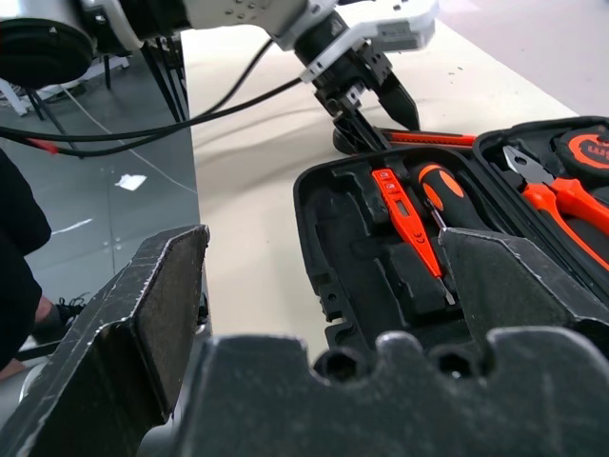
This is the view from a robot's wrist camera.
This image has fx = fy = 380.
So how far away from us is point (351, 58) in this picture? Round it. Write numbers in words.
thirty-one centimetres
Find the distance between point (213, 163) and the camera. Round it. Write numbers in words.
thirty-seven centimetres
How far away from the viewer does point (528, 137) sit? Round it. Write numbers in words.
thirty-one centimetres
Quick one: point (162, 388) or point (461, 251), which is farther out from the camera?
point (461, 251)
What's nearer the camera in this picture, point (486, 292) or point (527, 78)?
point (486, 292)
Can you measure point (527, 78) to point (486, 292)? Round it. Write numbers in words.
forty-three centimetres
